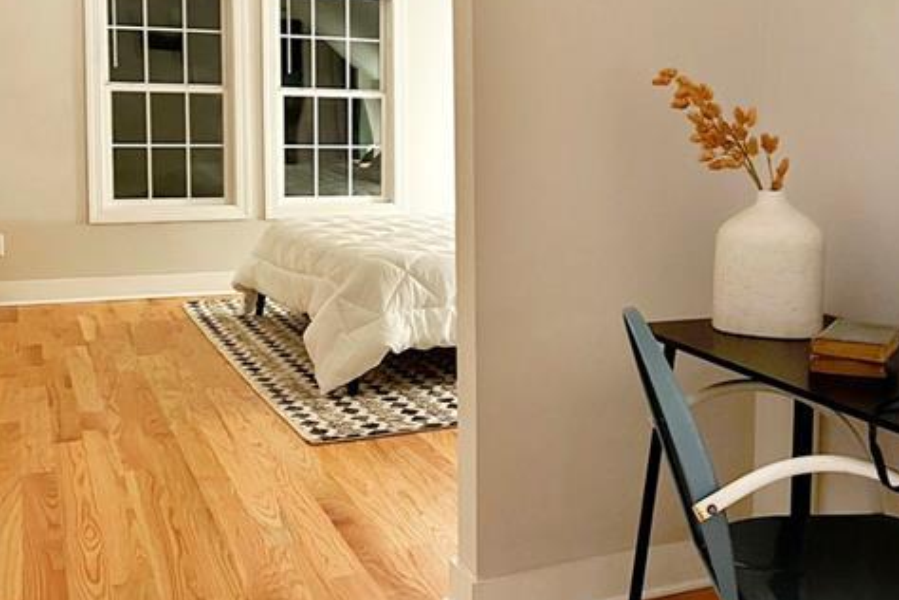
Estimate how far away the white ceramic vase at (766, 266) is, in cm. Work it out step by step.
Opposite edges: (766, 190), (766, 338)
True size: about 32.0 cm
Size in pixels = 338 - 190 = 148 px
Focal length: about 1010 px
Distance = focal length * true size / size in pixels = 1010 * 32.0 / 148 = 218.4 cm
